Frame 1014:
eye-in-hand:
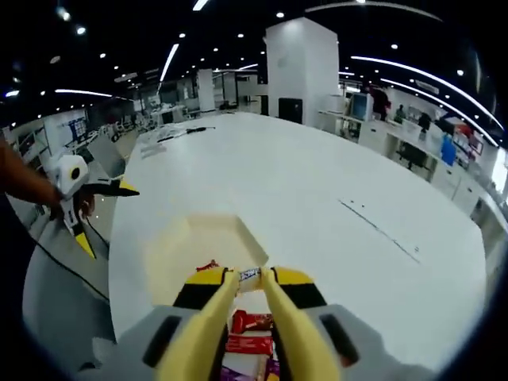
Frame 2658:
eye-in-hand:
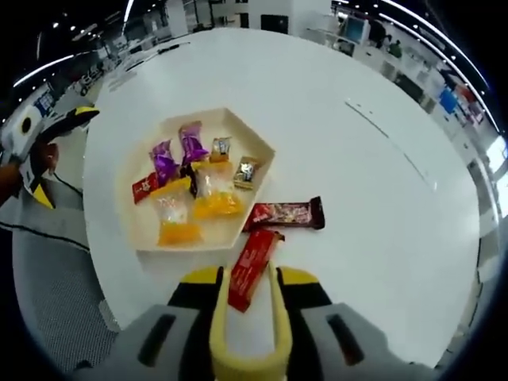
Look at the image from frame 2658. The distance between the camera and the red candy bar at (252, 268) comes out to 14.4 cm.
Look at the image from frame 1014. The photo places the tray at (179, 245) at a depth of 29.7 cm.
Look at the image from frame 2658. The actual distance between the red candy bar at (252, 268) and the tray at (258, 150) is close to 13.5 cm.
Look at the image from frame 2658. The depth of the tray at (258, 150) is 20.2 cm.
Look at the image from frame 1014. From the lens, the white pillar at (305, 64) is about 199.5 cm away.
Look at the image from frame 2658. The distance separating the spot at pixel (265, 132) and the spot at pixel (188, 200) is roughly 15.4 cm.
